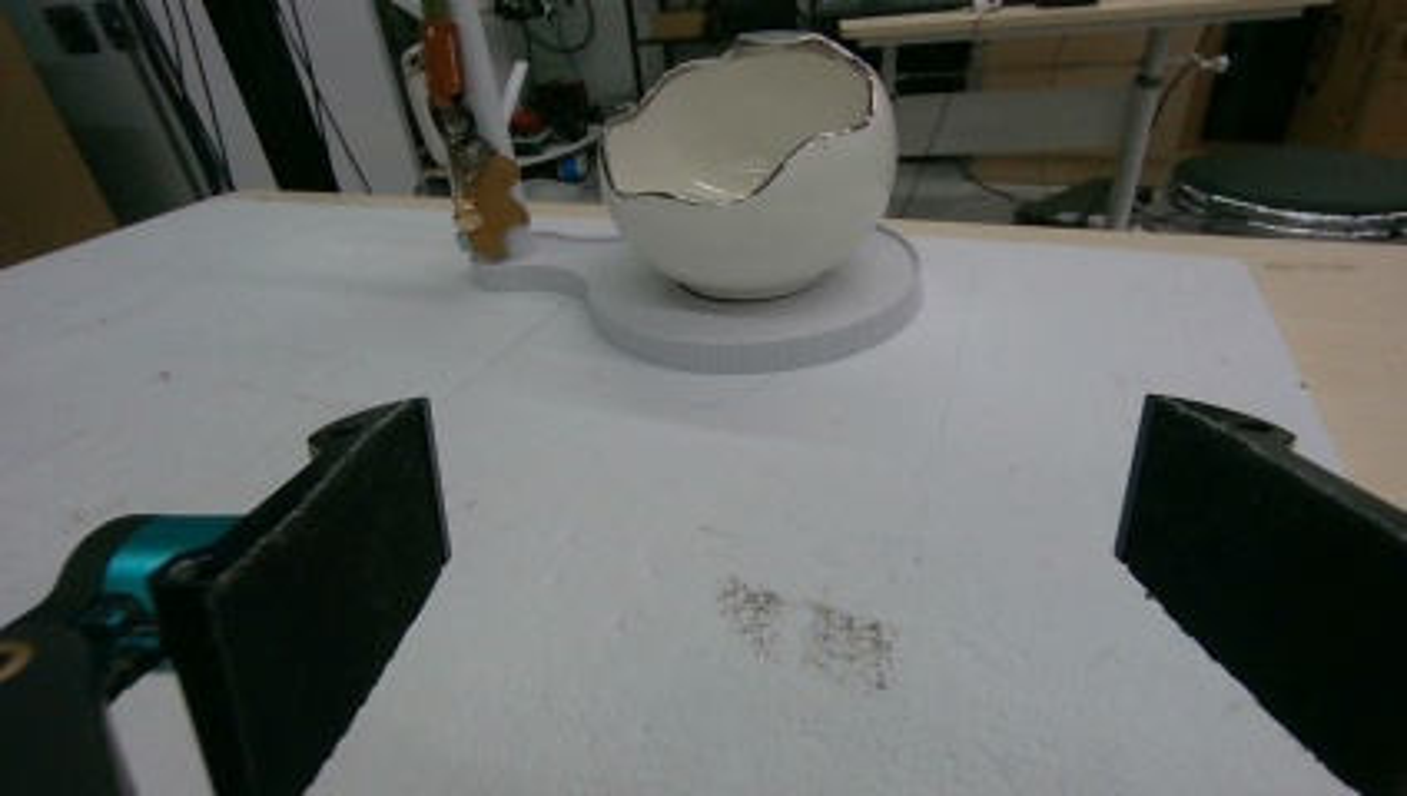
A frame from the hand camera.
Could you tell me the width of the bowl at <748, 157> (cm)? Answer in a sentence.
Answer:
The real-world width of the bowl at <748, 157> is close to 12.2 centimetres.
